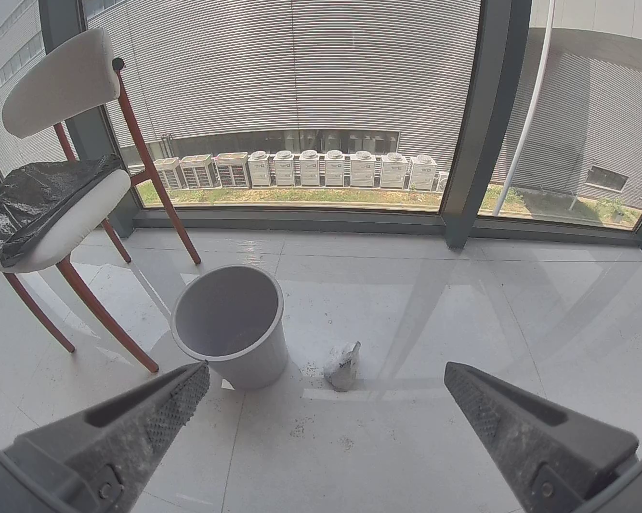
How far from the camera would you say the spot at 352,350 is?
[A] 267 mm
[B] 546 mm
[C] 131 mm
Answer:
[B] 546 mm
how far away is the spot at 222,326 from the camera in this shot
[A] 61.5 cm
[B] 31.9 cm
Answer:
[A] 61.5 cm
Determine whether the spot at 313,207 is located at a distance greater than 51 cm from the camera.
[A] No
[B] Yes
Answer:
[B] Yes
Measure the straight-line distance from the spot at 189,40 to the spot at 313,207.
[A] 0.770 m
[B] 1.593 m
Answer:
[A] 0.770 m
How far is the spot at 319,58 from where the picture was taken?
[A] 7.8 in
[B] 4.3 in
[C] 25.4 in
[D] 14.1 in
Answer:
[C] 25.4 in
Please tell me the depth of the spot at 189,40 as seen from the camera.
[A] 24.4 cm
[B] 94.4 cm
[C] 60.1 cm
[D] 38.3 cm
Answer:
[C] 60.1 cm
